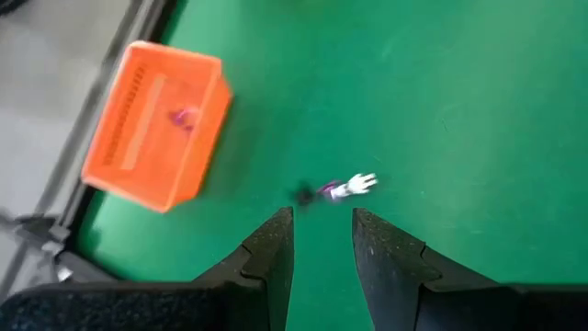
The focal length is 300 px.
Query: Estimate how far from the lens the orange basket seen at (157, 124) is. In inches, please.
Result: around 13.7 in
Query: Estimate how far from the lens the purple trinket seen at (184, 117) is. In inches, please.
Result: around 13.5 in
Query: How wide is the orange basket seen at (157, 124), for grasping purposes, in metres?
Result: around 0.117 m
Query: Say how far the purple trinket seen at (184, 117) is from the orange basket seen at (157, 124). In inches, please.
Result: around 1.4 in
